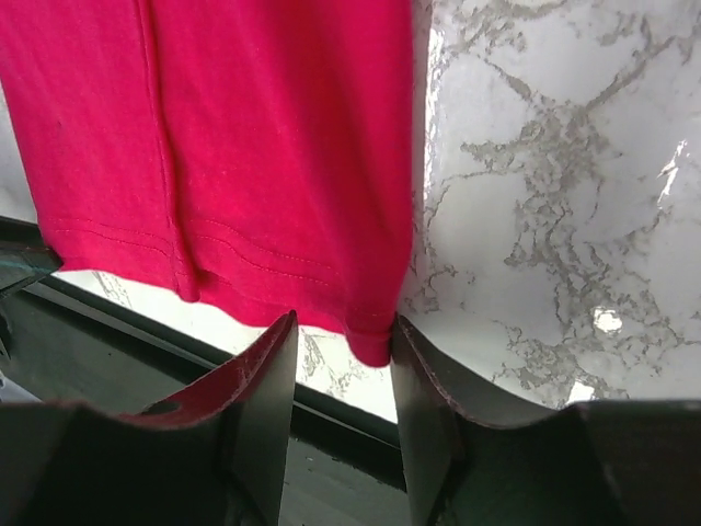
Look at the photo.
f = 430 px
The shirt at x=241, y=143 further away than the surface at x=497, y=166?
Yep.

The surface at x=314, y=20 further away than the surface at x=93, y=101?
Nope.

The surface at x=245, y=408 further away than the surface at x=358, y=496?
Nope.

